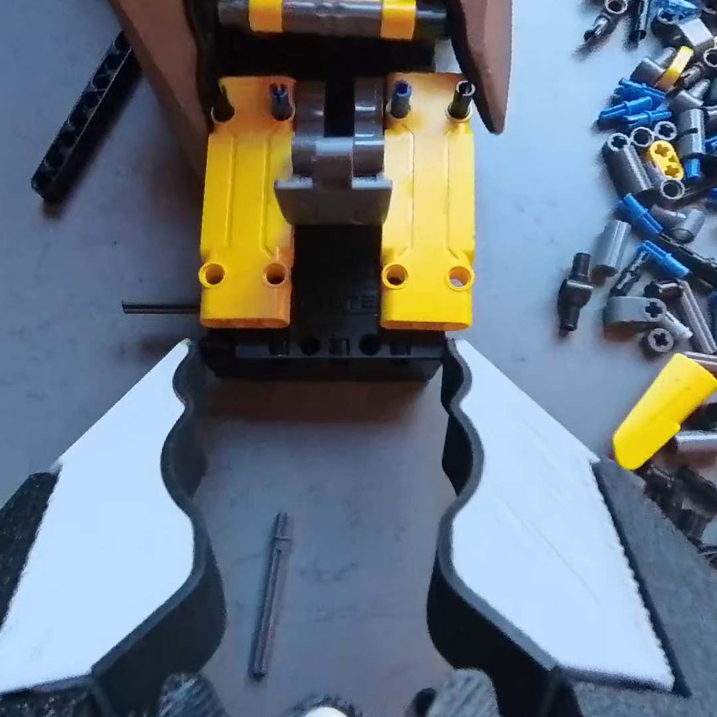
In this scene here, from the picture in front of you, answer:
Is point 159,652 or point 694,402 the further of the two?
point 694,402

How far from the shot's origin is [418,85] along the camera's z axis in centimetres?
15.4

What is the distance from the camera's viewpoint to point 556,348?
0.170 metres

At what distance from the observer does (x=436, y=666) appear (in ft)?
0.474

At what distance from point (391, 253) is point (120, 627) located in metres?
0.106

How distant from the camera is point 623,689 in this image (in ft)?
0.195

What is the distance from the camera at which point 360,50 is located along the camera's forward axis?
0.509 ft

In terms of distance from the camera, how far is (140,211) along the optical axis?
18.0cm

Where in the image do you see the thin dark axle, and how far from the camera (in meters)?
(272, 594), 0.144 meters

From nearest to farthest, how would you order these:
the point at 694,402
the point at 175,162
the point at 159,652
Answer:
the point at 159,652 < the point at 694,402 < the point at 175,162

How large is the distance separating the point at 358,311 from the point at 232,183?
1.90 inches

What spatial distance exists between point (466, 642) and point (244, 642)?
9.7cm

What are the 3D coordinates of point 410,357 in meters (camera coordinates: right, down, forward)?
(0.013, 0.000, 0.143)

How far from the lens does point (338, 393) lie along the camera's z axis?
0.165 metres

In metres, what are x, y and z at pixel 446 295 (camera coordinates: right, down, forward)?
(0.022, -0.016, 0.139)

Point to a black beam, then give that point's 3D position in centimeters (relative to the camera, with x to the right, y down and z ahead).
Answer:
(84, 116), at (-9.2, -8.0, 18.1)

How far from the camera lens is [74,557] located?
71 mm

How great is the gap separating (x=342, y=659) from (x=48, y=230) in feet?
0.537

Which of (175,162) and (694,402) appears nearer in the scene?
(694,402)
